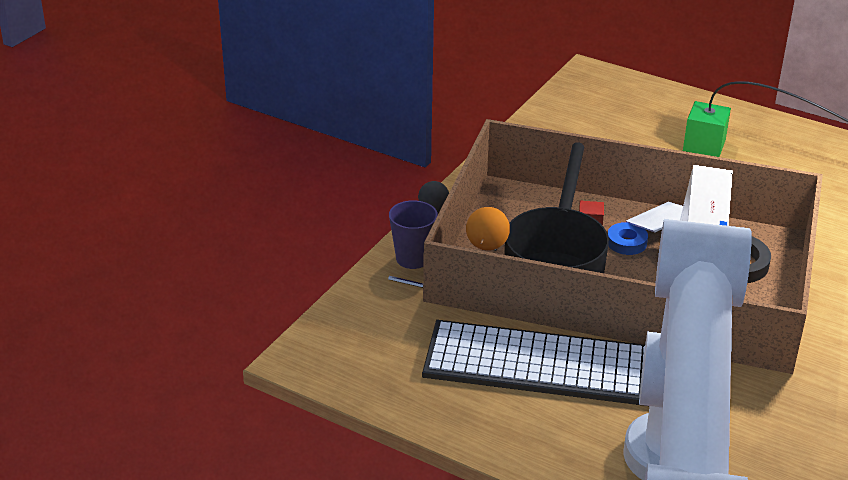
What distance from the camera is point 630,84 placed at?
2.86 meters

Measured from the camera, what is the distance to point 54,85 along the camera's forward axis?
14.418 feet

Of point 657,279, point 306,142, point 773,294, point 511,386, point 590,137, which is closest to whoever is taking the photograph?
point 657,279

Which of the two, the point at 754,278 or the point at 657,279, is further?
the point at 754,278

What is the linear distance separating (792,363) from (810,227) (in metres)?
0.27

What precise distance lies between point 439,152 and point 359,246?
52.4 centimetres

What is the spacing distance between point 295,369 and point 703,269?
71.1cm

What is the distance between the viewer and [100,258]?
366.1 centimetres

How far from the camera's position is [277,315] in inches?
136.94

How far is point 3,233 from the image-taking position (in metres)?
3.75

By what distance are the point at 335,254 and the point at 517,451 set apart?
5.762 feet

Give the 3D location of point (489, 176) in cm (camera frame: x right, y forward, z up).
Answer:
(12.2, 256.7, 11.9)

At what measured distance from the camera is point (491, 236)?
2205 millimetres

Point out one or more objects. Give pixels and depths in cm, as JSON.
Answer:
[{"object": "keyboard", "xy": [535, 361], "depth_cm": 212.7}, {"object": "tile", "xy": [657, 216], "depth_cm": 240.3}]

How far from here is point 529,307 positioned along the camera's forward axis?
221.1 cm

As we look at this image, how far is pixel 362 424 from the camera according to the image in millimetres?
2043

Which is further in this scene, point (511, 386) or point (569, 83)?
point (569, 83)

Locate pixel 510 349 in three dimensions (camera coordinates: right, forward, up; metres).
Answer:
(0.135, 2.149, -0.171)
